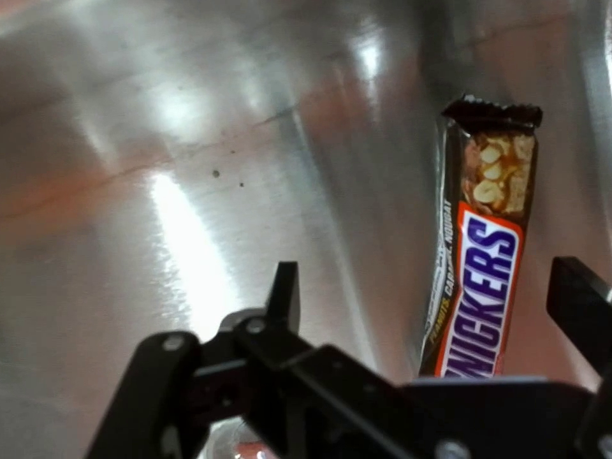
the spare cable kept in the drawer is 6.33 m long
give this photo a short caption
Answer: snickers bar by a robot gripper
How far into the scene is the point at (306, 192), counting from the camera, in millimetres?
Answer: Approx. 189 mm.
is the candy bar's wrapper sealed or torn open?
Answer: looks sealed
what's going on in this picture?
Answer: a snickers bar lies on a shiny metal surface, with parts of a black gripper showing along the bottom and right edge.
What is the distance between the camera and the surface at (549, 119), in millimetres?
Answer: Approx. 169 mm.
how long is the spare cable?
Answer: 6.33 m
